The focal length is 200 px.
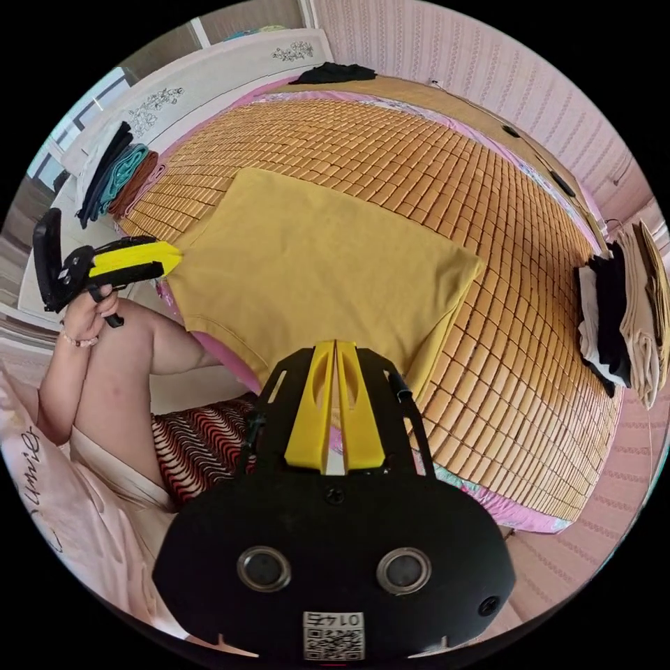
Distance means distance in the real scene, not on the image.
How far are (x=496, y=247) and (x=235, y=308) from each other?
42.6cm

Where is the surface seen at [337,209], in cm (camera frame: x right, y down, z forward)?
(0.0, -21.0, 26.6)

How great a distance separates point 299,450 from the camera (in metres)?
0.061

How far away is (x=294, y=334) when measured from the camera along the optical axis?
9.25 inches

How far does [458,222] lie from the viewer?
0.831ft

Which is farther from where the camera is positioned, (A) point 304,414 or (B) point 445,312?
(B) point 445,312

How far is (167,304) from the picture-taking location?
29.7 centimetres

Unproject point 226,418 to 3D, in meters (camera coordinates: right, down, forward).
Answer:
(-0.281, 0.189, 0.431)

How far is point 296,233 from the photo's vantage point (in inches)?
10.25

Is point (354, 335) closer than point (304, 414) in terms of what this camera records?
No

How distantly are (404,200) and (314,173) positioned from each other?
0.580ft

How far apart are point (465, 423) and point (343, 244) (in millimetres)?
290

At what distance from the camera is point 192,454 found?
0.273 m

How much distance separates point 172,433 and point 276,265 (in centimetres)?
37.0

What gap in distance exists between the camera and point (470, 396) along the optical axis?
0.699 feet

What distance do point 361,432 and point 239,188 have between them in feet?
1.481

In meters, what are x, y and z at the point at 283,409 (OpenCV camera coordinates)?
(-0.022, 0.026, 0.075)

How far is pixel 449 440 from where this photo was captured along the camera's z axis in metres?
0.207

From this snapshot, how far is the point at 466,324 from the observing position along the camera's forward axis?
0.228 meters

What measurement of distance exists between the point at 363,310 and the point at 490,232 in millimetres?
283
